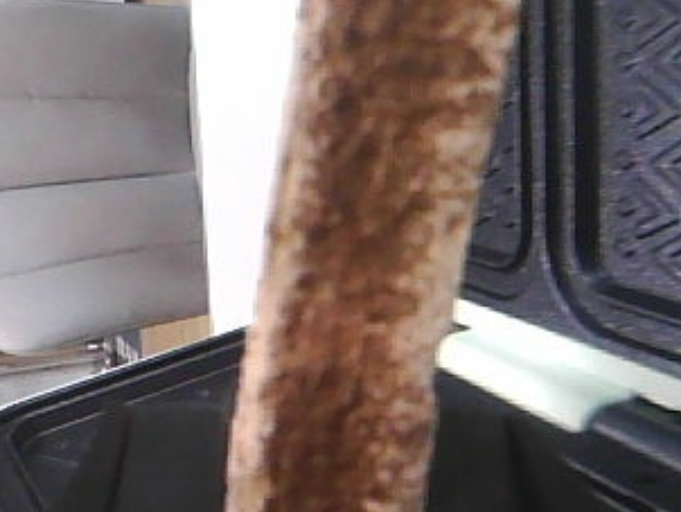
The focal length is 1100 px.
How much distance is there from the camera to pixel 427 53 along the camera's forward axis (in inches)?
3.17

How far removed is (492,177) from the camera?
35.8 cm

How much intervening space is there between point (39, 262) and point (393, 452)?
1493 mm

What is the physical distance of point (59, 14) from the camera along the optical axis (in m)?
1.461

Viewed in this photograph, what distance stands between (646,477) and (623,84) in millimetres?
103

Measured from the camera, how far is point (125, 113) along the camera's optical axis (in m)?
1.576

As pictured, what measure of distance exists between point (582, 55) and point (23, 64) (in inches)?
50.60

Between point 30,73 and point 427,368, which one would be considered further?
point 30,73

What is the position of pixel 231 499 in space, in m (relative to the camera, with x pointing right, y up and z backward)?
(-0.009, -0.020, -0.093)

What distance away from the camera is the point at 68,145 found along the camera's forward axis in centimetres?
155.8

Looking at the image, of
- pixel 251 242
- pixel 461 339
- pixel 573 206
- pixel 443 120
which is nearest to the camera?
pixel 443 120

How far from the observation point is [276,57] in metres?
0.619

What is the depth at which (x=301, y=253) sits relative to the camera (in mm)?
84

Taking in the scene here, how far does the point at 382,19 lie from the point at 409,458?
35mm

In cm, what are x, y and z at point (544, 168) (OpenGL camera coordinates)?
(6.1, 2.6, -33.1)

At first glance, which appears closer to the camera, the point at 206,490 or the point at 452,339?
the point at 206,490

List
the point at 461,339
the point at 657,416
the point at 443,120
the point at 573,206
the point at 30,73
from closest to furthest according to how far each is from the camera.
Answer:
1. the point at 443,120
2. the point at 657,416
3. the point at 573,206
4. the point at 461,339
5. the point at 30,73

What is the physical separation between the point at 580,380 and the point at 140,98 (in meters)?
1.334

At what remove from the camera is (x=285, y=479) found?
0.291ft

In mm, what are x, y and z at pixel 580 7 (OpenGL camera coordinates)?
(66, 69, -307)

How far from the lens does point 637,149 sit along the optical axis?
0.977 ft

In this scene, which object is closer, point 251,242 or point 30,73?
point 251,242
